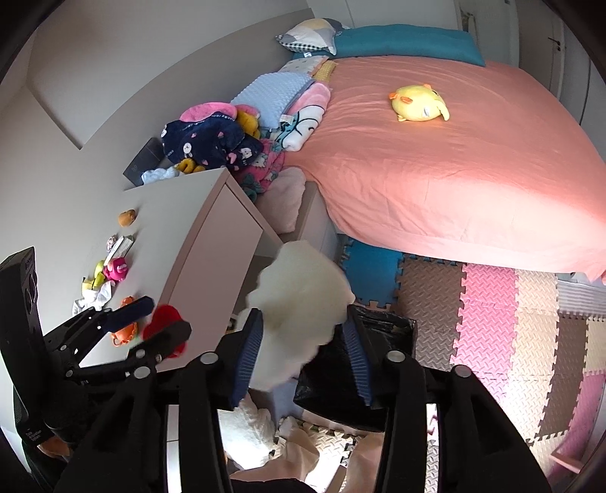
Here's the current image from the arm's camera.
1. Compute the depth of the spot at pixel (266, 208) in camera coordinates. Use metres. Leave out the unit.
0.663
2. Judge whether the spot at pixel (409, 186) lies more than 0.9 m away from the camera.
no
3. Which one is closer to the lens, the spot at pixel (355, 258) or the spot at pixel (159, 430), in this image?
spot at pixel (159, 430)
